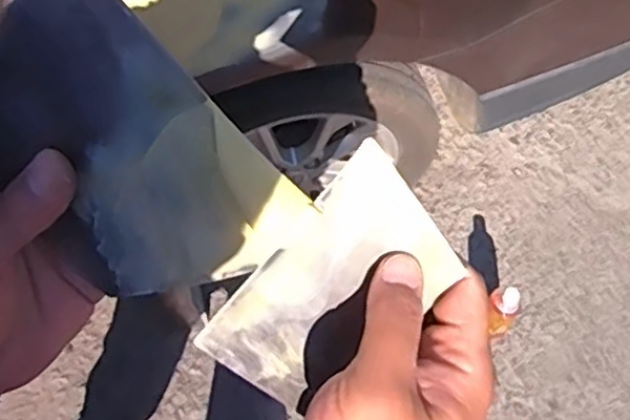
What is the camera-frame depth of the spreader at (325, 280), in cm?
31.9
